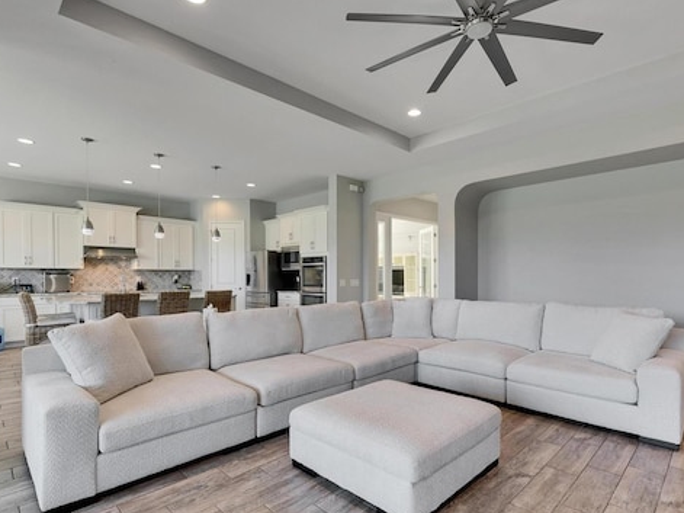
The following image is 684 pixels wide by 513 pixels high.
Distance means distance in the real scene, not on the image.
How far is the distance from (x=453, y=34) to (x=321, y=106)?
5.73 ft

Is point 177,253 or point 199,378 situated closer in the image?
point 199,378

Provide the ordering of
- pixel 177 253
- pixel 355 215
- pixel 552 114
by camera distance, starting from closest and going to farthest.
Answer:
pixel 552 114 < pixel 355 215 < pixel 177 253

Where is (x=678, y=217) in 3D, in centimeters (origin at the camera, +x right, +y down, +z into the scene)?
(368, -42, 413)

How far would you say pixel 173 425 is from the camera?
84.2 inches

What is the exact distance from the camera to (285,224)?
24.7 ft

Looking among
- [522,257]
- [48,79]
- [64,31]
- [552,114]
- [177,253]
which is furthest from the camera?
[177,253]

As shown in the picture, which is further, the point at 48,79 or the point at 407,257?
the point at 407,257

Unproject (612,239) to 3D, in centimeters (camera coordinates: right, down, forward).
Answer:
(326, -20, 457)

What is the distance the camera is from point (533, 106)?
3.86 meters

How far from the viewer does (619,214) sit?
4.52 m

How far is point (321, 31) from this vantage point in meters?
2.80

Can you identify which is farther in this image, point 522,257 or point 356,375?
point 522,257

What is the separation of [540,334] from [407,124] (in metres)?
2.70

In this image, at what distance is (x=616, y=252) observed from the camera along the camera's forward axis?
453 centimetres

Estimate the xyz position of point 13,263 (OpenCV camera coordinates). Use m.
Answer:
(-5.17, 0.13, 6.18)

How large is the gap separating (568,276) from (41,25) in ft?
18.4

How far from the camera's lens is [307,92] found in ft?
12.2

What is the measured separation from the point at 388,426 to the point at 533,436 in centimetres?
145

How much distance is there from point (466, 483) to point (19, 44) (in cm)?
390

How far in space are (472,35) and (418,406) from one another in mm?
2247

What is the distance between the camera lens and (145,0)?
2.51 m

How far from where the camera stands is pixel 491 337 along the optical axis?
3.92 m
